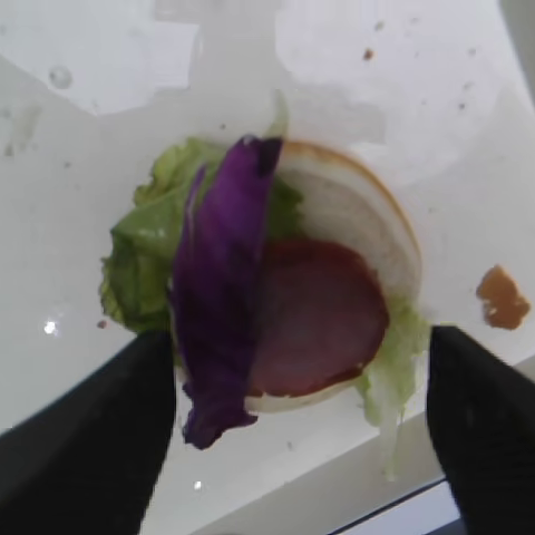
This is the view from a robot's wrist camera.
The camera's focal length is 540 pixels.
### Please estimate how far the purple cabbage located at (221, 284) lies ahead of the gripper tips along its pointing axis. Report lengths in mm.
22 millimeters

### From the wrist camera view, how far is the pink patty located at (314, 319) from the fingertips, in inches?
1.3 inches

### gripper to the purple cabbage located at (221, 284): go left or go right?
left

